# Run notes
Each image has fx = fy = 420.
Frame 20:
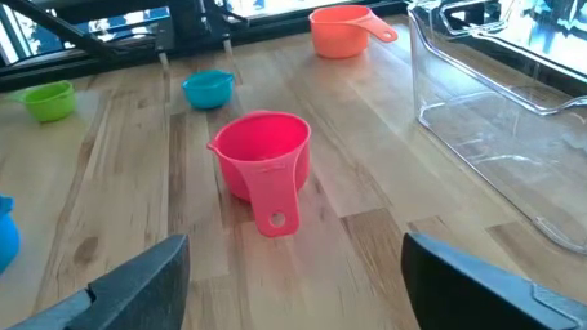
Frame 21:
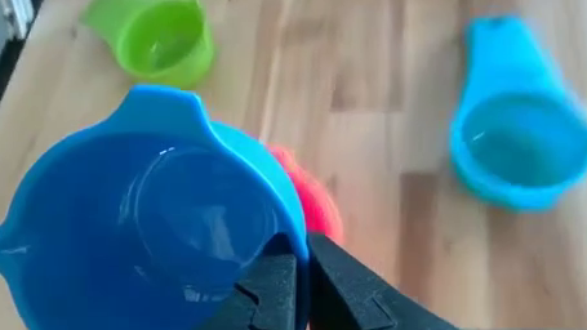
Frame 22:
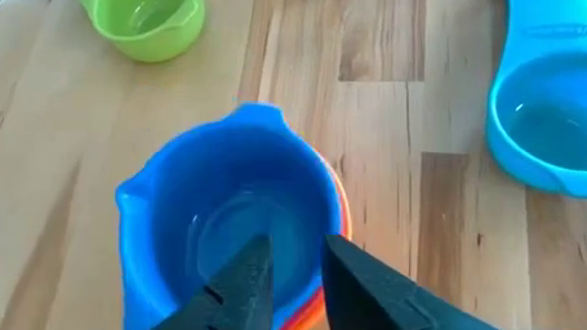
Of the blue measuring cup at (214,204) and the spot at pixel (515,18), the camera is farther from the spot at pixel (515,18).
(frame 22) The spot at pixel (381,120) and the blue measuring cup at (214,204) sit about four inches from each other.
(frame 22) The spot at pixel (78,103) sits ten inches from the camera.
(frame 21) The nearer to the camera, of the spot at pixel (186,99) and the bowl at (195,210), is the spot at pixel (186,99).
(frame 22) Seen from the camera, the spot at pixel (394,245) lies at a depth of eight inches.
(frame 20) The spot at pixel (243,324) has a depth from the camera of ten inches.
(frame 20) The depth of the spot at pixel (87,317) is two inches.
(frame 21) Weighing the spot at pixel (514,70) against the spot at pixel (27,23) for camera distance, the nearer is the spot at pixel (514,70).
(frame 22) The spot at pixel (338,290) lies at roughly three inches from the camera.
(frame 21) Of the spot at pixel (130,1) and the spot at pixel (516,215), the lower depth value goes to the spot at pixel (516,215).
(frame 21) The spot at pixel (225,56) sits twelve inches from the camera.
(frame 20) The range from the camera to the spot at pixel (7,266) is twelve inches.
